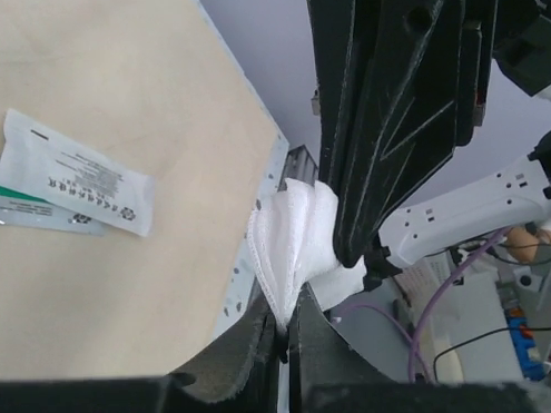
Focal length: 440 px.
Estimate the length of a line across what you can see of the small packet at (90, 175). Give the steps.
Real span ≈ 12.3 cm
Opposite edges: (4, 151), (152, 194)
Span in the image = √((152 − 4)² + (194 − 151)²) = 154 px
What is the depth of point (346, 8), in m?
0.138
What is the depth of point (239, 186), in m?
0.560
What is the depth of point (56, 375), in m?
0.270
